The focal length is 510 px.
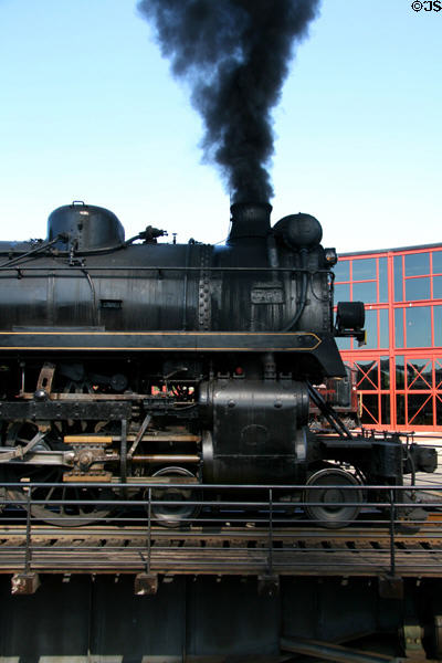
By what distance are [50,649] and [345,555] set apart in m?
3.55

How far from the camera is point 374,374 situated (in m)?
27.1

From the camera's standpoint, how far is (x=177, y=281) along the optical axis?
755cm

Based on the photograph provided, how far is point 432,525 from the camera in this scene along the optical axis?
7.12m

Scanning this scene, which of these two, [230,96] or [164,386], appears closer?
[164,386]

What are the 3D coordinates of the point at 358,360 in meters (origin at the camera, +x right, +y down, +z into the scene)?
(7.37, 1.57, 27.33)

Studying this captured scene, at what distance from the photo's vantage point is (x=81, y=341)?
23.1ft

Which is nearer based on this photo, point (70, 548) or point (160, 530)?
point (70, 548)

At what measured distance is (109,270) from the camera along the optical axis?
7578 millimetres

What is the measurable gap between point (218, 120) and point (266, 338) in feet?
16.0

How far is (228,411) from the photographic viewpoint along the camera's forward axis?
6.73 metres

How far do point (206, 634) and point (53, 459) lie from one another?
2938 mm

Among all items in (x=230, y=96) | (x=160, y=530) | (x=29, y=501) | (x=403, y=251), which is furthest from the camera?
(x=403, y=251)

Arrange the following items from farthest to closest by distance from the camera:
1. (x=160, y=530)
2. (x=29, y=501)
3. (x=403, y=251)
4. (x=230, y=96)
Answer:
(x=403, y=251) → (x=230, y=96) → (x=160, y=530) → (x=29, y=501)

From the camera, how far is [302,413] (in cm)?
685

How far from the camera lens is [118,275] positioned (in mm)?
7590

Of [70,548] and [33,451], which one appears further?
[33,451]

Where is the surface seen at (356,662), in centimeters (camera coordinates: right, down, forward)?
(151, 370, 570)

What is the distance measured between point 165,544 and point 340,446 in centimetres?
264

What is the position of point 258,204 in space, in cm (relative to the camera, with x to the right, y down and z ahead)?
(60, -204, 821)

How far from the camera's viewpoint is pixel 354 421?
747 inches

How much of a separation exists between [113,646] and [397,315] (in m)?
23.6

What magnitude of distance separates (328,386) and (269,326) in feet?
37.6
